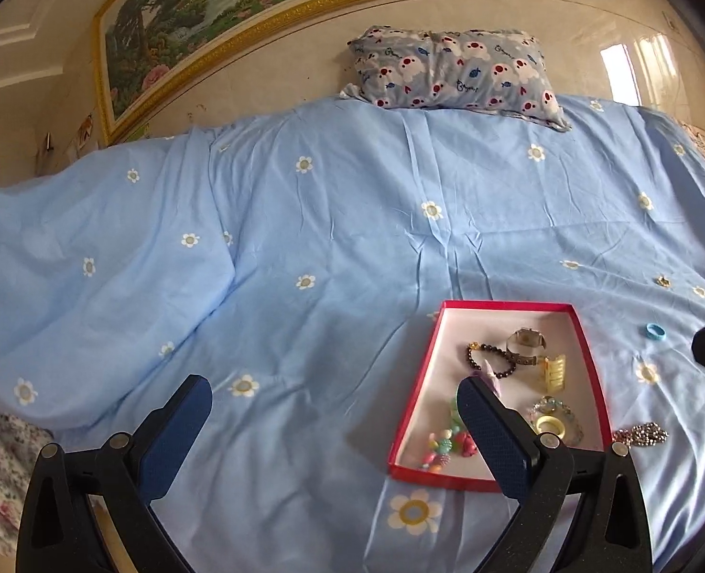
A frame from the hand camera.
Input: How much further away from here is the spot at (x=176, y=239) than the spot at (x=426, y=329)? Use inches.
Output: 10.2
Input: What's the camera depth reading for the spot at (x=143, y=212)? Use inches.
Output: 24.8
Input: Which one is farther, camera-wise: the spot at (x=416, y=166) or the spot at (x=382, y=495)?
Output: spot at (x=416, y=166)
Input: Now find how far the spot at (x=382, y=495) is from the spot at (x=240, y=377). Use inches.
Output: 12.0
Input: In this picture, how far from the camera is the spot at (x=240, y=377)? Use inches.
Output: 17.0
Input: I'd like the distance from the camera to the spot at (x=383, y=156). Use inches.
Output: 24.5
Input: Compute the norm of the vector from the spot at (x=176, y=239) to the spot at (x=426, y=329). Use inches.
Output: 26.0
